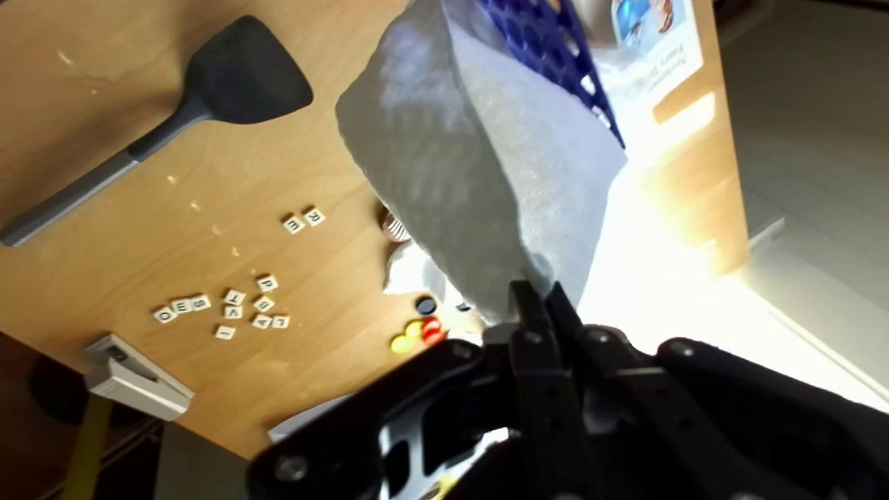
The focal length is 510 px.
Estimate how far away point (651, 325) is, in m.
1.014
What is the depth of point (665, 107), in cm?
70.9
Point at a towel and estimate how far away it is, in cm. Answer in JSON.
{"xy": [444, 152], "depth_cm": 17.6}
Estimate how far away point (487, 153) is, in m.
0.168
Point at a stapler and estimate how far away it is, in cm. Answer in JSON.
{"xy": [139, 380], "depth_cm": 62.0}
